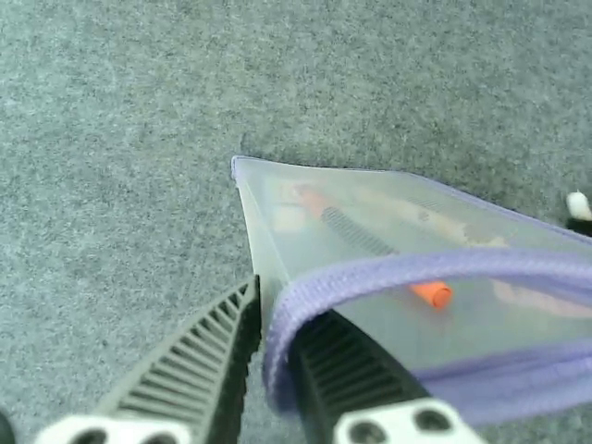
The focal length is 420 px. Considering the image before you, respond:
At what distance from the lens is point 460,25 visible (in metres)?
0.326

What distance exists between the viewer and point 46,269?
0.276 meters

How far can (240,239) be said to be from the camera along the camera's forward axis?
0.954 feet

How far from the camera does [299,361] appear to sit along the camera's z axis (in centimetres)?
10.1

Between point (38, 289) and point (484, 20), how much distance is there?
38.0cm

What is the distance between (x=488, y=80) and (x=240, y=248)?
0.753 ft

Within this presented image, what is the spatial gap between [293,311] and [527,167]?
0.935ft

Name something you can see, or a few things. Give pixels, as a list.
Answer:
- clear pouch (389, 318)

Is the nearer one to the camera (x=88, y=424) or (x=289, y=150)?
(x=88, y=424)

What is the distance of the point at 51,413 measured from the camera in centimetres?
26.7

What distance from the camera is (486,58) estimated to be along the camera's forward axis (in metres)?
0.325

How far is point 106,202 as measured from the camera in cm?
28.5

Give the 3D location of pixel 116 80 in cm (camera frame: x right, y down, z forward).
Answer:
(-12.6, -10.0, 29.5)

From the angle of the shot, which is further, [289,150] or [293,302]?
[289,150]

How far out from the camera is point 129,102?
29.4 cm

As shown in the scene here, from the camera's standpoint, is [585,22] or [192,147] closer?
[192,147]

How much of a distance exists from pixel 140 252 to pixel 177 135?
85mm

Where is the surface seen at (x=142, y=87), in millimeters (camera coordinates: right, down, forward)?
(-107, -96, 296)
